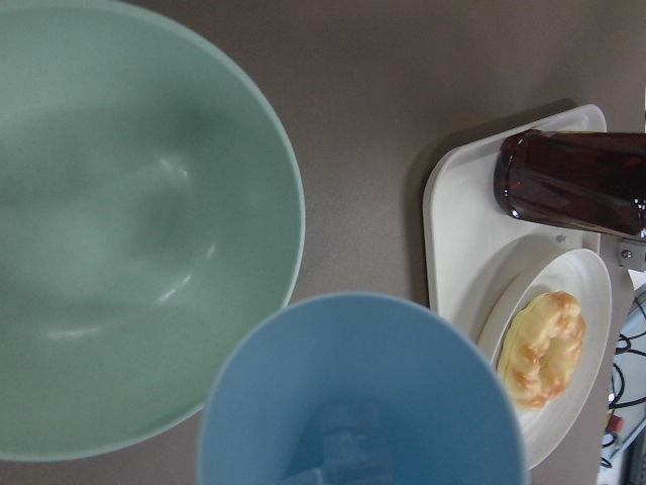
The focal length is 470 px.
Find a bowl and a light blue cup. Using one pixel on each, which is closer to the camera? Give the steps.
Bowl: at (153, 211), depth ≈ 19.3 cm
Light blue cup: at (380, 349), depth ≈ 15.3 cm
Comparison: 15.3 < 19.3
Answer: light blue cup
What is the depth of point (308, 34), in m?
0.224
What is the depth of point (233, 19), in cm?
20.2
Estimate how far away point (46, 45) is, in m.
0.138
